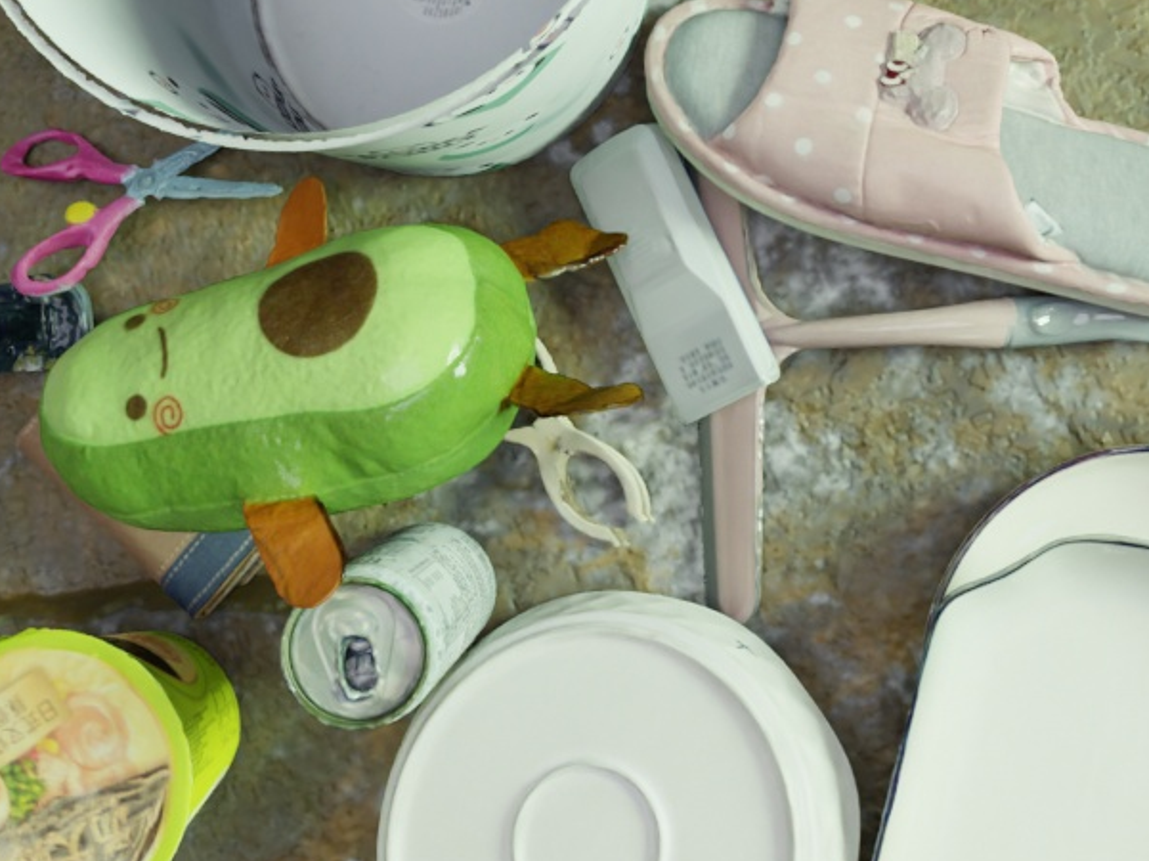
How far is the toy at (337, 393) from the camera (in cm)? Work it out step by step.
Endpoints: (108, 520), (578, 221)
True size ≈ 21.6 cm
Apparent size = √((578 − 108)² + (520 − 221)²) = 557 px
Focal length ≈ 1750 px
Distance from the camera = focal length × true size ÷ apparent size = 1750 × 21.6 ÷ 557 = 67.9 cm
